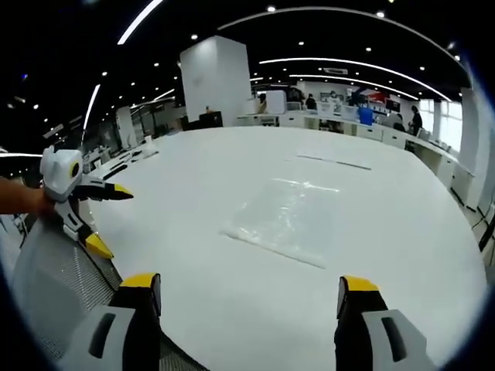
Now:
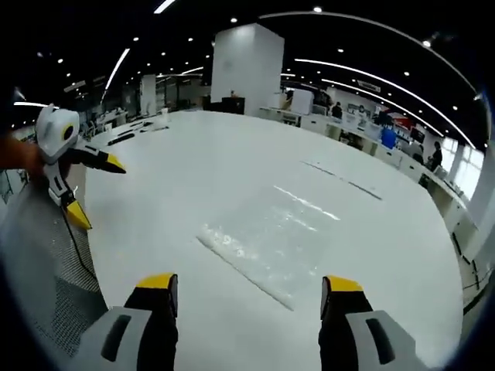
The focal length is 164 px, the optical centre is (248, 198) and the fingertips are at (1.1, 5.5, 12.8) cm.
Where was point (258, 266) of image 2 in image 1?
[283, 241]
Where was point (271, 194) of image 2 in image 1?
[274, 186]
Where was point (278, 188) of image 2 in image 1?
[277, 180]
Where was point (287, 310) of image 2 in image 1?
[318, 269]
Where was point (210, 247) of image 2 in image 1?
[237, 237]
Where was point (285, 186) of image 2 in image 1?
[282, 176]
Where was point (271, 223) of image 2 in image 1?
[281, 208]
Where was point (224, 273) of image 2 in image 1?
[256, 254]
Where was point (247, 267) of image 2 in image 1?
[273, 245]
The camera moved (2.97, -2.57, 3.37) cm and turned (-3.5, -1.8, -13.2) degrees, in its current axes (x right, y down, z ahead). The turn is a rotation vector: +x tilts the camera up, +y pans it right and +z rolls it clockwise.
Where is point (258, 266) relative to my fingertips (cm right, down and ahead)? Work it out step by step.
In image 1: (283, 241)
Lens distortion: small
Corrected for the turn = (283, 241) rotated by (3.5, 1.8, 13.2) degrees = (278, 238)
Parallax in y = 238 - 266 = -28 px
Pixels from centre = 238 - 198 = 40 px
Depth = (focal length * move down - pixels from centre * move ahead) / parallax = (164 * (-2.57) - 40 * 3.37) / (-28) = (-421.48 - 134.8) / (-28) = -556.28 / (-28) = 19.9 cm
Right of the camera ~ 1.4 cm
Down from the camera ~ 8.8 cm
From the fingertips = (right, down, depth) - fingertips = (1.4, 8.8, 19.9) - (1.1, 5.5, 12.8) = (0.3, 3.3, 7.1) cm
Is that point where the fingertips would close? no
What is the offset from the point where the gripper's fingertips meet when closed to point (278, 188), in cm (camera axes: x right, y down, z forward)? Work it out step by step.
In image 1: (277, 180)
Lens distortion: small
Corrected for the turn = (277, 180) rotated by (3.5, 1.8, 13.2) degrees = (287, 178)
Parallax in y = 178 - 188 = -10 px
Pixels from centre = 178 - 198 = -20 px
Depth = (focal length * move down - pixels from centre * move ahead) / parallax = (164 * (-2.57) - (-20) * 3.37) / (-10) = (-421.48 - (-67.4)) / (-10) = -354.08 / (-10) = 35.4 cm
Right of the camera ~ 6.5 cm
Down from the camera ~ -2.0 cm
From the fingertips = (right, down, depth) - fingertips = (6.5, -2.0, 35.4) - (1.1, 5.5, 12.8) = (5.4, -7.5, 22.6) cm
Is that point where the fingertips would close? no
